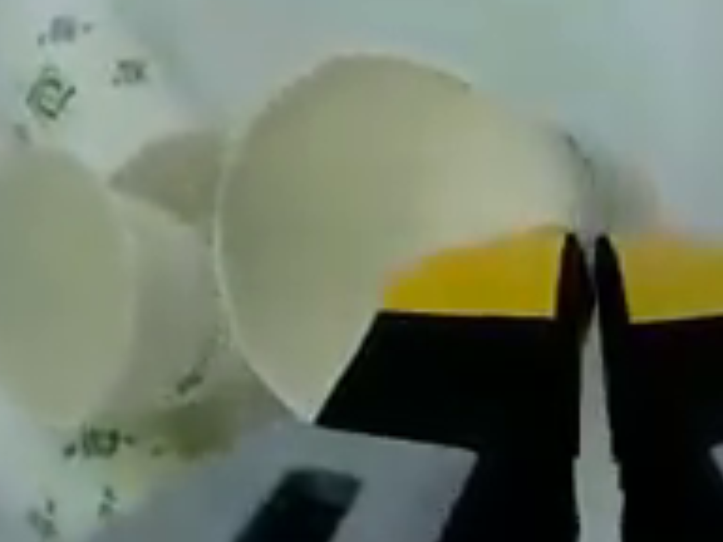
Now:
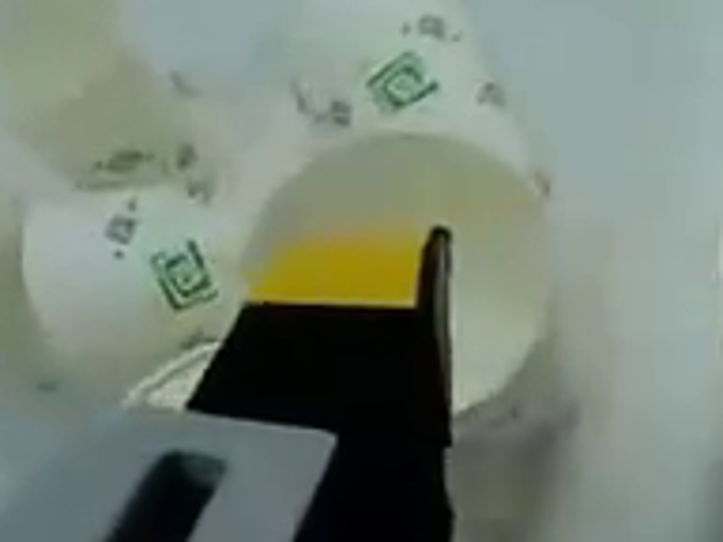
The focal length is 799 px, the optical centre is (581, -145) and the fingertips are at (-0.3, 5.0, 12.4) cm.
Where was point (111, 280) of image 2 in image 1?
out of view
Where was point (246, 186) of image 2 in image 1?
out of view
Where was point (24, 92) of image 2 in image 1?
out of view
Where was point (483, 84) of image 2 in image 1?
[119, 64]
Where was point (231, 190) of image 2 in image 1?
out of view
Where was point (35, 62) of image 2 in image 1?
out of view
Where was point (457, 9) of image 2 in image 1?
out of view
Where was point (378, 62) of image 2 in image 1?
[28, 81]
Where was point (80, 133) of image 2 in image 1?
out of view
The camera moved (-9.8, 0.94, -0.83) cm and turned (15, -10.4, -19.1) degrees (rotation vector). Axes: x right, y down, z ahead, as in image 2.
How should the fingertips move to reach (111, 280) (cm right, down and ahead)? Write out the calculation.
In image 1: out of view, so can't triangulate
Estimated depth ≈ 15.9 cm
Right of the camera ≈ -12.2 cm
Down from the camera ≈ 11.1 cm
Offset = (right, down, depth) − fingertips = (-12.2, 11.1, 15.9) − (-0.3, 5.0, 12.4) = (-11.9, 6.1, 3.5) cm
If I closed now, would that point be between the fingertips? no
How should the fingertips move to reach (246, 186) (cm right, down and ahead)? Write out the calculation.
In image 1: out of view, so can't triangulate
Estimated depth ≈ 19.6 cm
Right of the camera ≈ -9.4 cm
Down from the camera ≈ 9.3 cm
Offset = (right, down, depth) − fingertips = (-9.4, 9.3, 19.6) − (-0.3, 5.0, 12.4) = (-9.1, 4.3, 7.2) cm
If I closed now, would that point be between the fingertips? no
